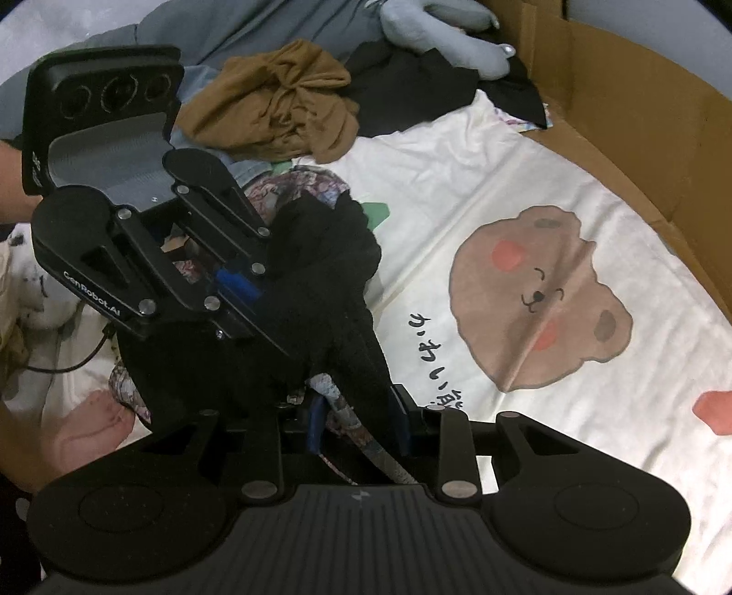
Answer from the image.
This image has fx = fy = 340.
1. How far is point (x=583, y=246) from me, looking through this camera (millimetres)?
Maybe 304 millimetres.
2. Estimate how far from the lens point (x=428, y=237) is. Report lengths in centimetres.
About 35.7 centimetres.
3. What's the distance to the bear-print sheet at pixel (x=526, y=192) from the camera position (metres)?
Maybe 0.368 metres.
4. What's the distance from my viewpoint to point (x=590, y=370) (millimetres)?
The camera is 240 millimetres from point (x=590, y=370).
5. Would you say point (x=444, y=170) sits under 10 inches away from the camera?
No.
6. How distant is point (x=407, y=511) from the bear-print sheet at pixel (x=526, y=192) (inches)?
They're about 16.3 inches apart.
